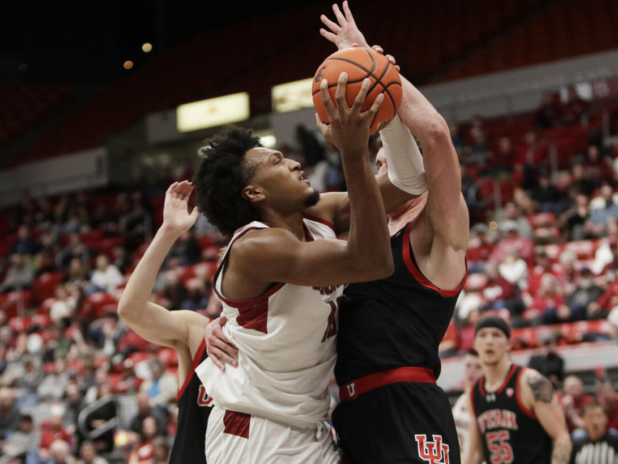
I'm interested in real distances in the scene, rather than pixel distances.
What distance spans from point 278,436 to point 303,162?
12.8m

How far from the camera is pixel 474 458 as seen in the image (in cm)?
554

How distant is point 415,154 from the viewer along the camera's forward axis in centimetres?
329

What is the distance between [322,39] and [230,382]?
763 inches

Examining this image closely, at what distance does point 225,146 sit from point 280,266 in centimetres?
61

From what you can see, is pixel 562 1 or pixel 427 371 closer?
pixel 427 371

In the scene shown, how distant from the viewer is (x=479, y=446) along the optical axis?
557cm

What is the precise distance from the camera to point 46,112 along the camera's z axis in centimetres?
2439

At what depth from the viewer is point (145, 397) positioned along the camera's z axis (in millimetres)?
9848

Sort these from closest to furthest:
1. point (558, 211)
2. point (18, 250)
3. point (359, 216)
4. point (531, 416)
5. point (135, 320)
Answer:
point (359, 216) < point (135, 320) < point (531, 416) < point (558, 211) < point (18, 250)

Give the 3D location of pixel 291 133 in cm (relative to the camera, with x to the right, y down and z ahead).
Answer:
(-39, -218, 1891)

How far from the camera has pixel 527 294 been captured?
397 inches

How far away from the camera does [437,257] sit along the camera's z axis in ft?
10.6

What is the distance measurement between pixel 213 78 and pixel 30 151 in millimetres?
5431

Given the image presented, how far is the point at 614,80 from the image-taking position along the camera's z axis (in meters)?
14.7

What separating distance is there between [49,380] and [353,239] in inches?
419

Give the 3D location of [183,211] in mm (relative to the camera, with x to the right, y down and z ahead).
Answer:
(-593, -97, 4018)

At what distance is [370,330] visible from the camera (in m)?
3.21

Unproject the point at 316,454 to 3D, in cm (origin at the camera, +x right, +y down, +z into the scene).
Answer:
(3, 82, 315)

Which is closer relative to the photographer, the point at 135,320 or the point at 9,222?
the point at 135,320

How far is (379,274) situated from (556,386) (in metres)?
5.57

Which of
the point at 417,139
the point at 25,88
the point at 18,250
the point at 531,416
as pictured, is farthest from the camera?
the point at 25,88

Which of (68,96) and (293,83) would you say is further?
(68,96)
